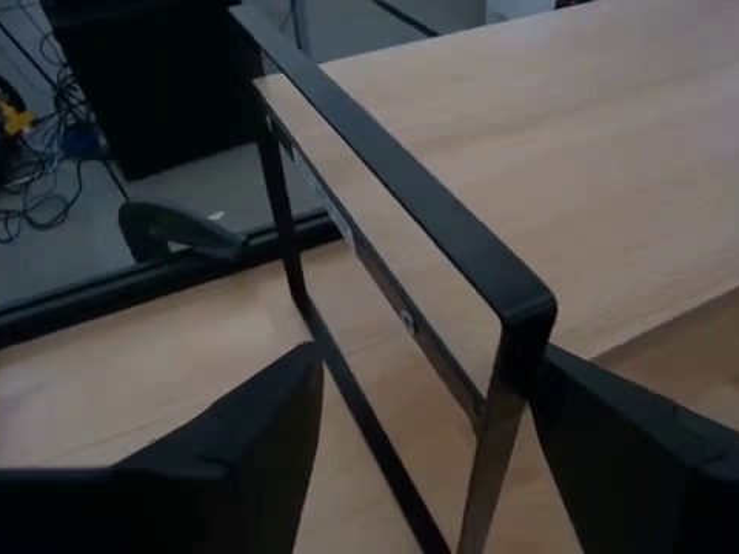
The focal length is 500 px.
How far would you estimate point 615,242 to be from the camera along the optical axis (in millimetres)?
145

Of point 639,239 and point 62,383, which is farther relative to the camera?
point 62,383

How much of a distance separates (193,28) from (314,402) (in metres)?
1.889

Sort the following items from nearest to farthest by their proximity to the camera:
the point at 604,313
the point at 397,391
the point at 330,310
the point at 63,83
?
the point at 604,313 → the point at 397,391 → the point at 330,310 → the point at 63,83

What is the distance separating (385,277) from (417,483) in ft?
0.484

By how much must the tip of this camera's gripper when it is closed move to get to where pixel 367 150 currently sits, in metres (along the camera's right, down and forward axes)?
(-0.013, -0.050, 0.008)

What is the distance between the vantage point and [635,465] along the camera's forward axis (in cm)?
6.8

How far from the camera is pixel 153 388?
0.968ft

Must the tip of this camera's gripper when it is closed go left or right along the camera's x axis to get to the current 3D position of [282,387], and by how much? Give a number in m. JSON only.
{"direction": "left", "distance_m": 0.027}

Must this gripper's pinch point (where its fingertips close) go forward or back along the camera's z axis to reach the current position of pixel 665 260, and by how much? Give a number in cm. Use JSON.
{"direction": "forward", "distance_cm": 2.9}

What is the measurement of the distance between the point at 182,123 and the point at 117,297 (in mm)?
1711

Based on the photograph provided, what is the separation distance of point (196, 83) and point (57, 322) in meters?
1.684

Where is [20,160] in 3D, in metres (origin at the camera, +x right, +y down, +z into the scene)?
(-1.413, -0.471, 2.036)

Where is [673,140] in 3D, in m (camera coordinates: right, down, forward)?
(0.113, -0.051, 0.181)

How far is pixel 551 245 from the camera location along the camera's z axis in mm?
147

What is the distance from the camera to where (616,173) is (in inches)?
6.68

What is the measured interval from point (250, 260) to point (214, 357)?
0.080 meters

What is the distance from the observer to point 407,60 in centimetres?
22.7

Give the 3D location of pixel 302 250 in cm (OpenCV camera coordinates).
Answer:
(-4.9, -2.0, 37.1)

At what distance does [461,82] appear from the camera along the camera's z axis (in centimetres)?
21.3

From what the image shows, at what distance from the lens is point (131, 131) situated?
178.6cm

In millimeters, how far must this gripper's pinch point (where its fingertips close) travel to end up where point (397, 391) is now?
178

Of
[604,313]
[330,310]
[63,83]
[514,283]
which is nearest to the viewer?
[514,283]

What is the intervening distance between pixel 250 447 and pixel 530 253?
0.349 ft

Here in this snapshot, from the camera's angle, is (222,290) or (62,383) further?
(222,290)

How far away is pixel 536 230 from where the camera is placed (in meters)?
0.152

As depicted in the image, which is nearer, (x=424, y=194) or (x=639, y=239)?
(x=424, y=194)
